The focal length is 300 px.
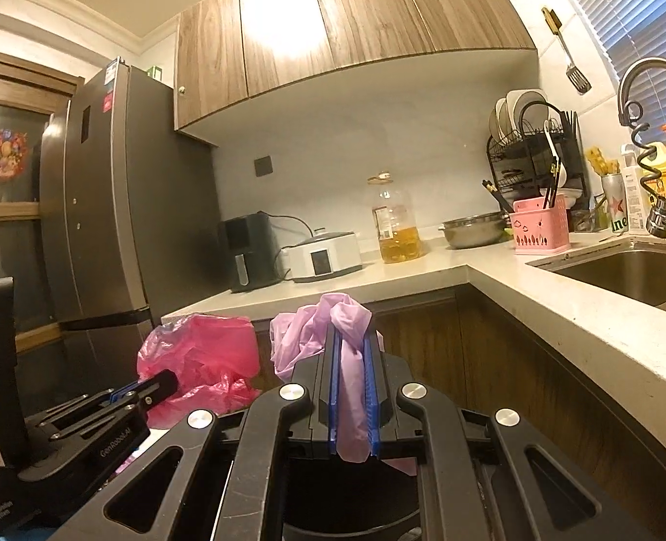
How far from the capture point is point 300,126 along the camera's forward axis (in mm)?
1294

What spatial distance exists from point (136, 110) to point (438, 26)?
118.0 cm

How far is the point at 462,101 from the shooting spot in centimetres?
112.9

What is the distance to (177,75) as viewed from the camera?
3.324 ft

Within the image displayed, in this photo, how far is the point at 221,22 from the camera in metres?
0.94

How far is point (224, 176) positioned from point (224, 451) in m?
1.53

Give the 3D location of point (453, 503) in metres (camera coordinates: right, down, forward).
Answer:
(0.022, 0.044, 0.041)

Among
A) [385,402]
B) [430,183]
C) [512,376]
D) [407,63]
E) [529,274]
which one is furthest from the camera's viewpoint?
[430,183]

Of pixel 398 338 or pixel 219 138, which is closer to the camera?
pixel 398 338

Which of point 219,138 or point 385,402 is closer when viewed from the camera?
point 385,402

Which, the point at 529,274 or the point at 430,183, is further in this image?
the point at 430,183

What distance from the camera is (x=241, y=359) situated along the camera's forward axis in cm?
19.9

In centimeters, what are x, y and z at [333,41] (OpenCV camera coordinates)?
(-1.0, -84.6, 88.1)

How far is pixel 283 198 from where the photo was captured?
4.441ft

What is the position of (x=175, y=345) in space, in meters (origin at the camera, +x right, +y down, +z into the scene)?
(-0.112, 0.054, 0.189)

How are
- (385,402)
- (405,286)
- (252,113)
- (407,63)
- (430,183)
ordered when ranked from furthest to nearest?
(430,183)
(252,113)
(407,63)
(405,286)
(385,402)

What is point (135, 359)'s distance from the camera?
0.83m

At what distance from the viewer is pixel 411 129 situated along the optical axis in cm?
120.1

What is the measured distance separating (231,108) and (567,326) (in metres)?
1.23

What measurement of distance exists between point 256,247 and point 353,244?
15.67 inches

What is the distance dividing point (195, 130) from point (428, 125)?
103.3cm

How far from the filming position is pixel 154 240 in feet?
3.09

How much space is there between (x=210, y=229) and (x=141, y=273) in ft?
1.67
